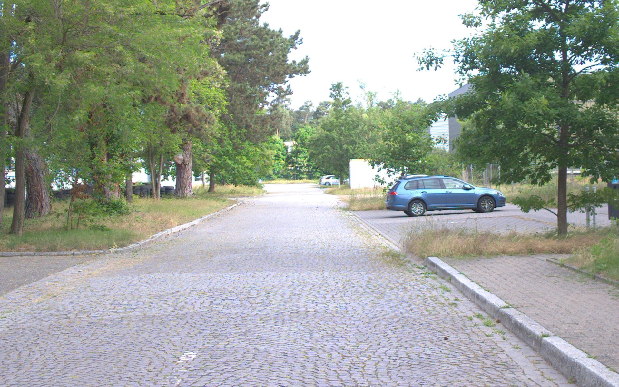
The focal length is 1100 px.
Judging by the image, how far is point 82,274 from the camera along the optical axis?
19235 mm

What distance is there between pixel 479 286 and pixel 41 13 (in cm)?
1466

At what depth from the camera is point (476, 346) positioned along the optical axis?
1026cm

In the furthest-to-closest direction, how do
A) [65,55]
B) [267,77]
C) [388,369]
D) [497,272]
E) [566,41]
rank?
[267,77], [65,55], [566,41], [497,272], [388,369]

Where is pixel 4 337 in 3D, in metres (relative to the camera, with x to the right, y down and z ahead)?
(-3.14, 1.52, 11.42)

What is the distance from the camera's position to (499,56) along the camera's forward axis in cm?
1936

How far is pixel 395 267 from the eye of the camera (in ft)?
60.9

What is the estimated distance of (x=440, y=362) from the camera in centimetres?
948

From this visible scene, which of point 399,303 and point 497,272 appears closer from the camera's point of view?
point 399,303

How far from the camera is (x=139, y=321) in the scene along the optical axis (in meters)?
12.0

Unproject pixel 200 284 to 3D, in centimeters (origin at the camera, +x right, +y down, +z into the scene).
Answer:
(-153, 134, 1575)

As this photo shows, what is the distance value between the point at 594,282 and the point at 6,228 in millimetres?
16099

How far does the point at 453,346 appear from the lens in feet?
33.4

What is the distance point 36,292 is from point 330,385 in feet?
30.5

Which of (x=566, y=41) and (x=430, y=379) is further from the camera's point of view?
(x=566, y=41)

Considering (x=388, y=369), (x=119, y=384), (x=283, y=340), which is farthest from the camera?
(x=283, y=340)

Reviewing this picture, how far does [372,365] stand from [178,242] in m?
18.8

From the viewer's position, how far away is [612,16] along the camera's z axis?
63.2 feet

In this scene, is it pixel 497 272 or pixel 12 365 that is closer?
pixel 12 365

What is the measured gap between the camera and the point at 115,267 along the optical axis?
20.6 meters

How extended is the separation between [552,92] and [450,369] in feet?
36.3

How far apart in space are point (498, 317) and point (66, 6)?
12503mm

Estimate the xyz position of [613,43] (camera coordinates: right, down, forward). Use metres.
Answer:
(5.43, -2.57, 19.60)
